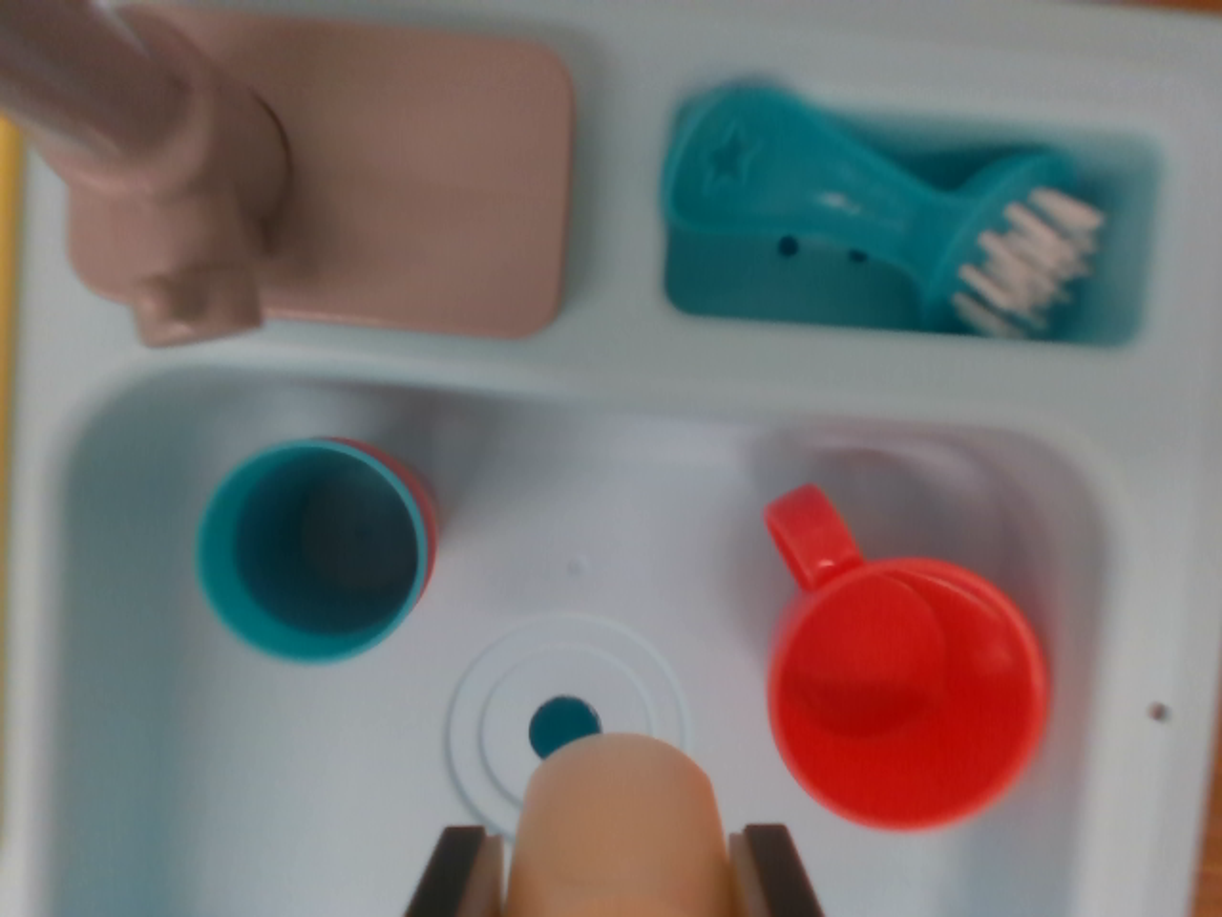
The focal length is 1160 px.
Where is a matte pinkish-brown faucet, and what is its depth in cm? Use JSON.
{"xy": [172, 174], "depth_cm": 15.6}
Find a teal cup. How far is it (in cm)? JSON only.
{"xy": [312, 549], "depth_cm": 26.8}
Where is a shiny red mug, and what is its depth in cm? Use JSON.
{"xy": [905, 688], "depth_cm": 28.5}
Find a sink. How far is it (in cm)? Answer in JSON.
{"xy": [134, 767], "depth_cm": 26.0}
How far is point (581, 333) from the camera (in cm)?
21.6
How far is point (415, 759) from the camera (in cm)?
28.9
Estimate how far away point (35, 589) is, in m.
0.218
